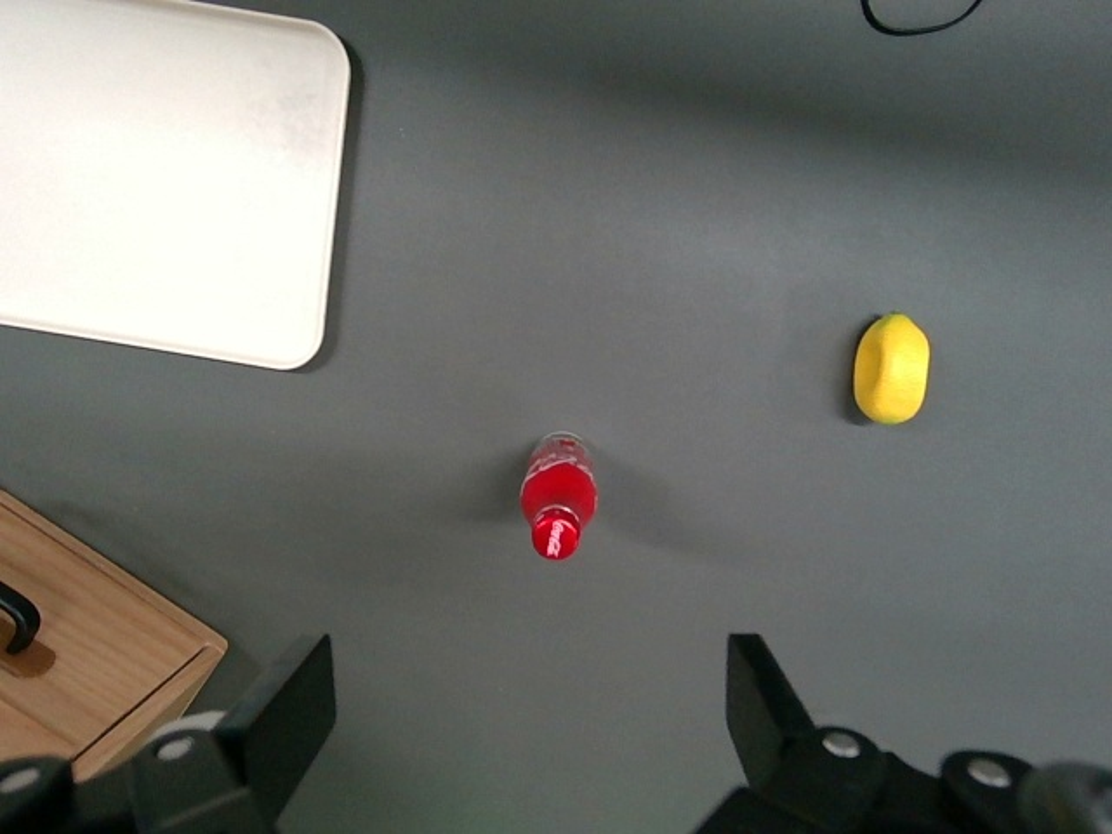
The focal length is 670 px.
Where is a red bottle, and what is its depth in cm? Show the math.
Pixel: (560, 499)
Edges: (520, 496), (596, 496)
Size in the image = 596 - 520 = 76 px
Actual size ≈ 5.1 cm
Depth = focal length × actual size / size in the image = 670 × 5.1 / 76 = 45.0 cm
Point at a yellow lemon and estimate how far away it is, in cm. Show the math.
Pixel: (892, 369)
Edges: (891, 313), (891, 424)
Size in the image = 424 - 313 = 111 px
Actual size ≈ 8.7 cm
Depth = focal length × actual size / size in the image = 670 × 8.7 / 111 = 52.5 cm
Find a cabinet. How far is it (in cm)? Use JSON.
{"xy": [96, 654], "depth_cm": 50.1}
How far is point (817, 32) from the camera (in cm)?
51.1
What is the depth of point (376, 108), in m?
0.52
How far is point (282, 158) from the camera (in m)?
0.53
